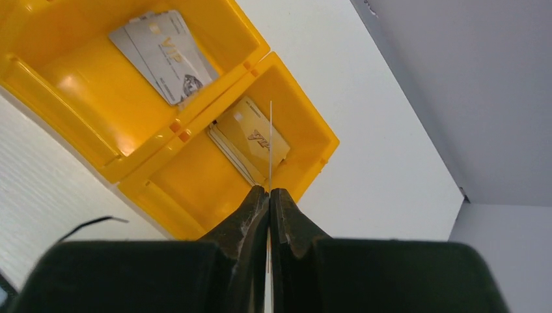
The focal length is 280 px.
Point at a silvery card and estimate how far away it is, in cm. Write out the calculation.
Pixel: (163, 55)
Opposite edges: (140, 72), (191, 36)
Size in the image = sqrt((191 - 140)^2 + (72 - 36)^2) = 62 px
Real size ≈ 6.6 cm
Depth = focal length * real size / size in the image = 280 * 6.6 / 62 = 29.8 cm
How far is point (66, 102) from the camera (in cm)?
20.3
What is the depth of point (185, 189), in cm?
28.8
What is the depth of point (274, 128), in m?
0.34
